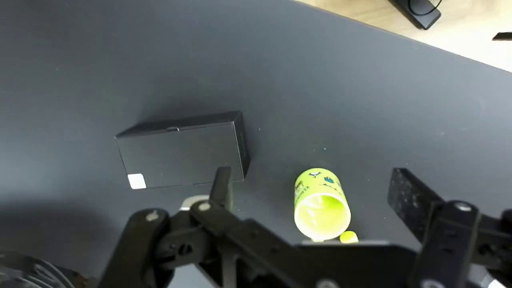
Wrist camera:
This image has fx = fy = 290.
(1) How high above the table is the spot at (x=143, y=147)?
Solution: approximately 77 millimeters
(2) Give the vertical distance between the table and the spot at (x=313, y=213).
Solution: approximately 48 millimeters
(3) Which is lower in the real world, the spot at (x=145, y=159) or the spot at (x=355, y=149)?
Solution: the spot at (x=355, y=149)
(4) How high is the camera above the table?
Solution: approximately 502 millimeters
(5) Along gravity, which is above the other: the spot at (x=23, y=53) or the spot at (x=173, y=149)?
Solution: the spot at (x=173, y=149)
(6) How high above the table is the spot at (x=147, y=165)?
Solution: approximately 77 millimeters
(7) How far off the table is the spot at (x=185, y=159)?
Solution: approximately 77 millimeters
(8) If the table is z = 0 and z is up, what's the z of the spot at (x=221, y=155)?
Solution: approximately 76 millimeters
